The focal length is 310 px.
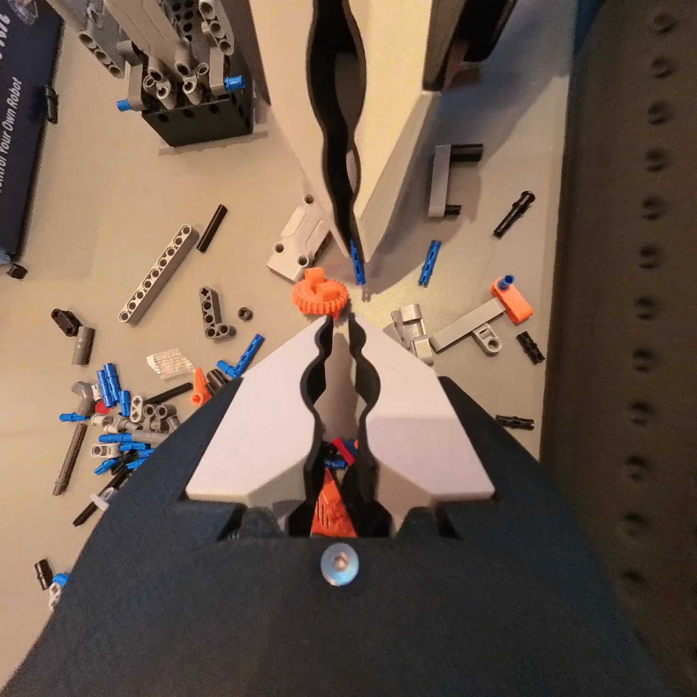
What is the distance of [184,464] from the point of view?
68mm

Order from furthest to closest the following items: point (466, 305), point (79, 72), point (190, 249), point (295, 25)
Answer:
point (79, 72) > point (190, 249) > point (466, 305) > point (295, 25)

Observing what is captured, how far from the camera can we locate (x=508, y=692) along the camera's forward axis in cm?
3.8

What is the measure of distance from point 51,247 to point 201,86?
14.9 centimetres

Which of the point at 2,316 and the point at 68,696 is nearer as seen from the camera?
the point at 68,696

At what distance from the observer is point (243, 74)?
0.18 metres

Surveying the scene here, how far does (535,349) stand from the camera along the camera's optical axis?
15.0 centimetres

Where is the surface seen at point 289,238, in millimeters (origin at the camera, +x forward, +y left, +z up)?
(174, 34, 62)

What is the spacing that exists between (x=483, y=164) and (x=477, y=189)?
0.046 feet

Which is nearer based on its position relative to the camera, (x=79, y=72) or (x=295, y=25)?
(x=295, y=25)

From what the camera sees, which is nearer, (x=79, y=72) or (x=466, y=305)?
(x=466, y=305)

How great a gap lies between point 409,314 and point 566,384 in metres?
0.08

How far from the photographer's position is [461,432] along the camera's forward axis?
0.08m

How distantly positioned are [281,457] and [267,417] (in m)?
0.01

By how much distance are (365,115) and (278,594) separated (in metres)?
0.13

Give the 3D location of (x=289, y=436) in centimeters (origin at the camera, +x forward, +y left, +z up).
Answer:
(7.5, 1.5, -2.1)

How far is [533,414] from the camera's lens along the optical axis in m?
0.15

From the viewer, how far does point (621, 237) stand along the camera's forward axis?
0.14 metres

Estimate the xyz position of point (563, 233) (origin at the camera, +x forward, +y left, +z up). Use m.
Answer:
(0.154, -0.105, 0.056)

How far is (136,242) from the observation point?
0.20 m

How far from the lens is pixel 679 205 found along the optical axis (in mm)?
133

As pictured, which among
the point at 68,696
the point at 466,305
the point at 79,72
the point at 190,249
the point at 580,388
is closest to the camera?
the point at 68,696

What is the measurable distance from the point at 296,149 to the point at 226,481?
119mm
